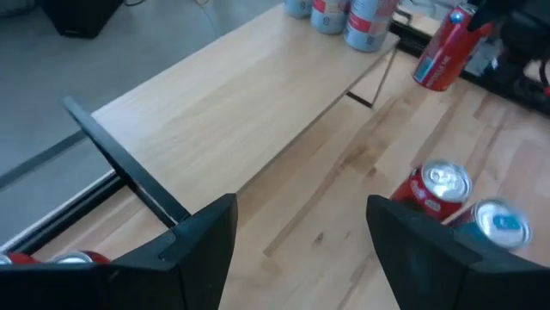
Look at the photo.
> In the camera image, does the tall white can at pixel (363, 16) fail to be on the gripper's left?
yes
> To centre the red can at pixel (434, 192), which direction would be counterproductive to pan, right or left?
left
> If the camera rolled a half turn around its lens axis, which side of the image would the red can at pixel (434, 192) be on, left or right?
left
